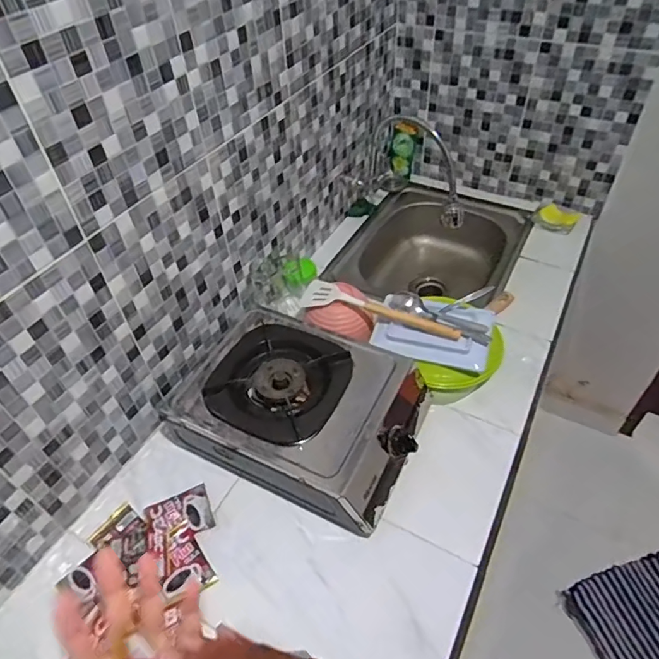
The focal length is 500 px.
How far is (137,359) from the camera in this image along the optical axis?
2.627 feet

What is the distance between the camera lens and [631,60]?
0.984 metres

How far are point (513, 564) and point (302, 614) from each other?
3.132 ft

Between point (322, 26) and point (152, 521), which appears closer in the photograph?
point (152, 521)

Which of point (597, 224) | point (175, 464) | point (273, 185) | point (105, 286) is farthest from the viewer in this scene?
point (597, 224)

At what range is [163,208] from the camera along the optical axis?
0.741 m

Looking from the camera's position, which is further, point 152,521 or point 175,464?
point 175,464

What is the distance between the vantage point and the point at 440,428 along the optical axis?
2.792 feet

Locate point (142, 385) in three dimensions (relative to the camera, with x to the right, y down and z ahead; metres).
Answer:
(-0.312, 0.093, 0.829)

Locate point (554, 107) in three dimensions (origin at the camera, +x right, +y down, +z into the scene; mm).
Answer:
(505, -498, 1116)

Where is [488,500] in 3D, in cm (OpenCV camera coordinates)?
(24.3, 26.2, 76.1)

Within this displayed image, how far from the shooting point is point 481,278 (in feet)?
4.027

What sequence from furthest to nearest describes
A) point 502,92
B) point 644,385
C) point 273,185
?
1. point 644,385
2. point 502,92
3. point 273,185

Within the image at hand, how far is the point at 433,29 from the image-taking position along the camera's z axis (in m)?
1.138

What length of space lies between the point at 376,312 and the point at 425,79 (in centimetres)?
66.8

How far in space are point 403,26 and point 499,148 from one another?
0.373 m

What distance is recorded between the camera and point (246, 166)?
2.869 feet

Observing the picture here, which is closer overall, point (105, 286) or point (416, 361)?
point (105, 286)

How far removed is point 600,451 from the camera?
1641 mm

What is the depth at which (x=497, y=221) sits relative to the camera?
1.274 m

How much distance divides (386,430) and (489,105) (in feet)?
2.834

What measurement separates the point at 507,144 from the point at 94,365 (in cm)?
107.2

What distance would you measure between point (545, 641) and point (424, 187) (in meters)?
1.249
